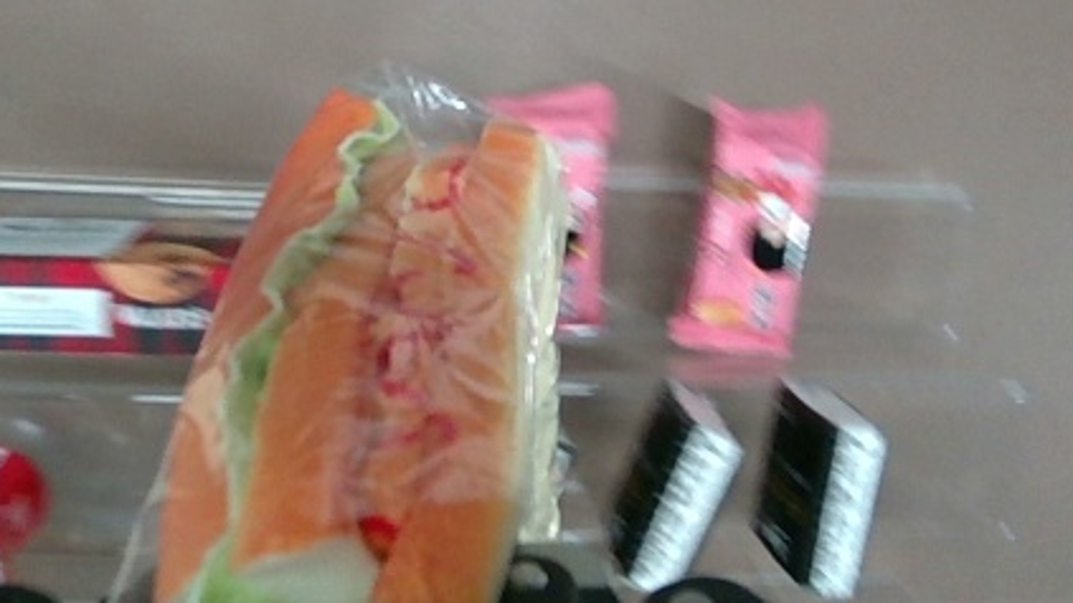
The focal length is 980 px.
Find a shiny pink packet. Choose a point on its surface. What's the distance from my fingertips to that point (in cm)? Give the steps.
Where the fingertips would meet: pixel (386, 493), depth ≈ 15.5 cm
Shiny pink packet: pixel (759, 201), depth ≈ 46.6 cm
Ahead = object depth - fingertip depth = 46.6 - 15.5 = 31.1 cm
Right of the fingertips ≈ 15.9 cm
Down from the fingertips ≈ -3.3 cm
Total distance = √(ahead² + right² + down²) = √(31.1² + 15.9² + (-3.3)²) = 35.1 cm
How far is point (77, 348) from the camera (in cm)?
40.4
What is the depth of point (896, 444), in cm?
55.5
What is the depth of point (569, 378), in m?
0.532
